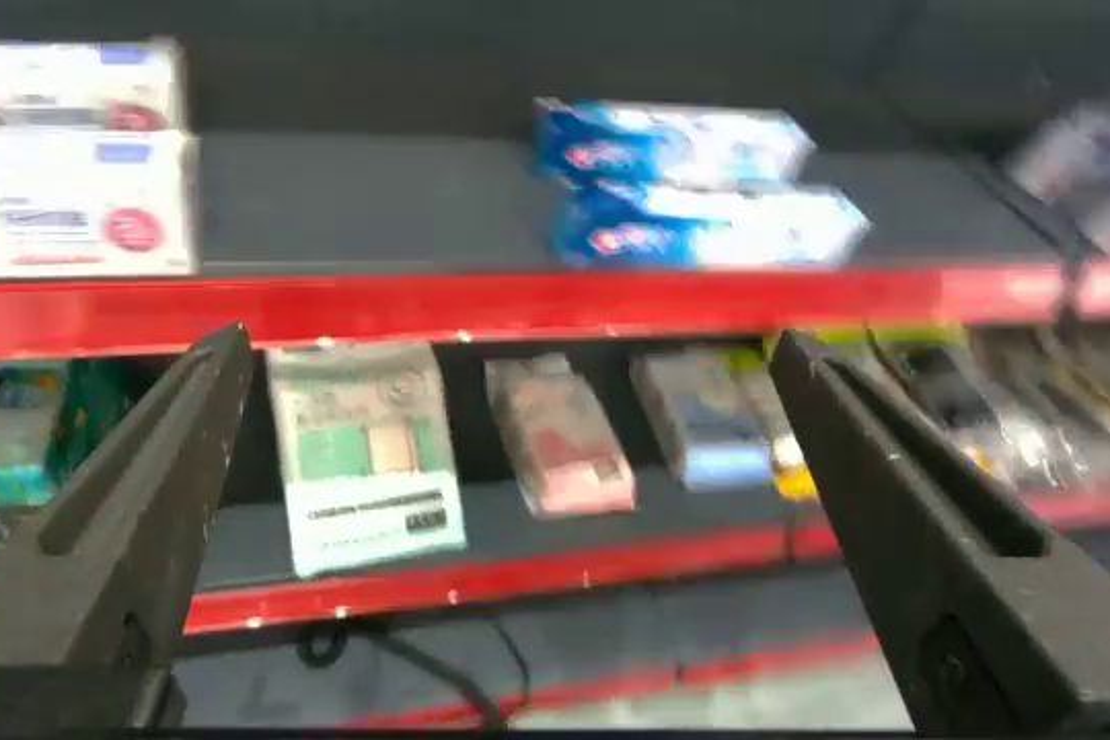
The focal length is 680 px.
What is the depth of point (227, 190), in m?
0.40
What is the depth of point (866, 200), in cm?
49.8
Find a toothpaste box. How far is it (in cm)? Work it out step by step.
Position in the image: (627, 225)
Edges: (710, 266), (711, 192)
Span in the image = √((711 - 710)² + (266 - 192)²) = 74 px
Physical span ≈ 4.4 cm
Distance = focal length · physical span / span in the image = 680 · 4.4 / 74 = 40.4 cm
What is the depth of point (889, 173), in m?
0.54
